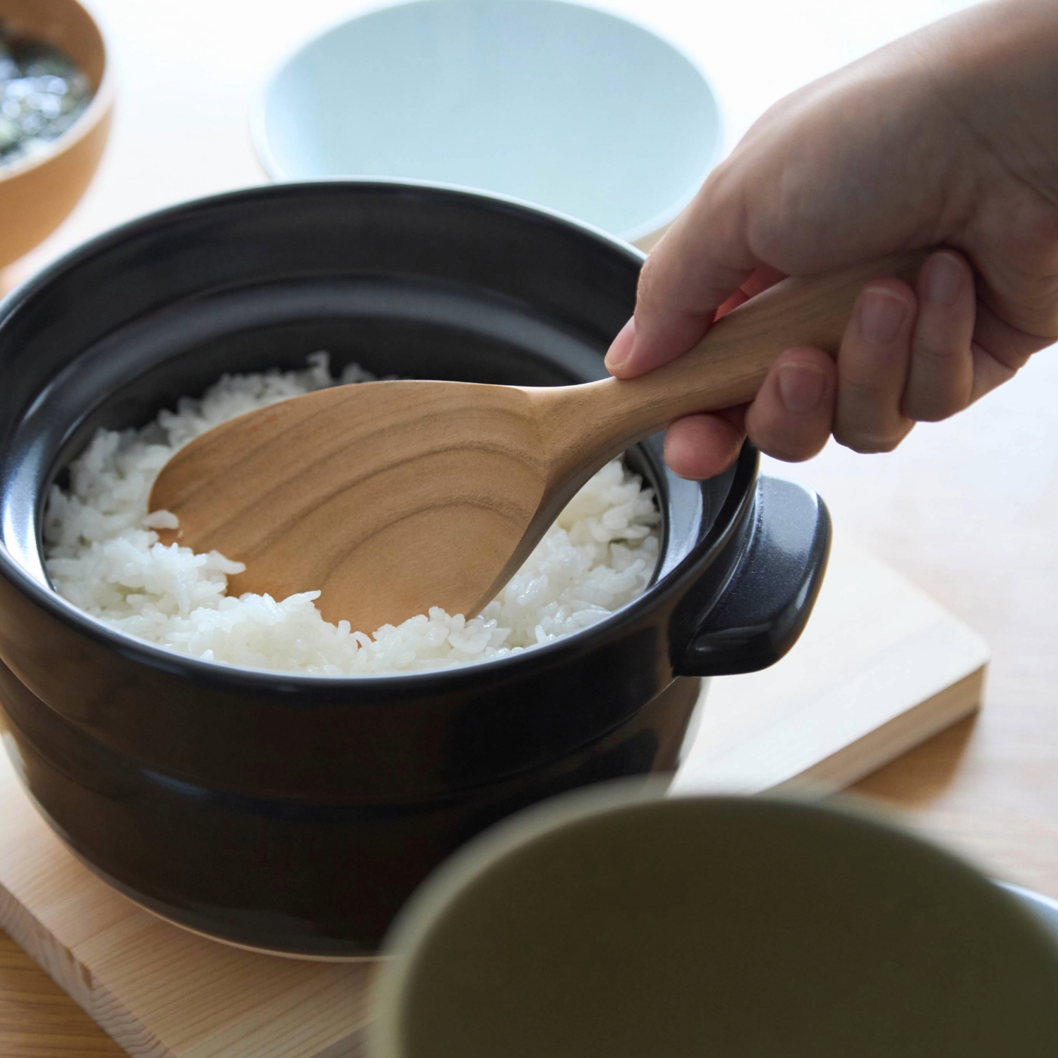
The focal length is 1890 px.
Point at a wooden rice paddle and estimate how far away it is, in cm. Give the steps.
Location: (457, 465)
Edges: (166, 539), (922, 258)
Apparent size = sqrt((922 - 166)^2 + (539 - 258)^2) = 807 px
Actual size ≈ 18.6 cm
Depth = focal length * actual size / apparent size = 1890 * 18.6 / 807 = 43.6 cm
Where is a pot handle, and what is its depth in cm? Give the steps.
Location: (764, 586)
Edges: (717, 675), (812, 493)
Apparent size = sqrt((812 - 717)^2 + (675 - 493)^2) = 205 px
Actual size ≈ 4.3 cm
Depth = focal length * actual size / apparent size = 1890 * 4.3 / 205 = 39.6 cm
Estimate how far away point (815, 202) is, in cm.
38.9
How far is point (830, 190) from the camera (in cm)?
38.7
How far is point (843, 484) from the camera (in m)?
0.56
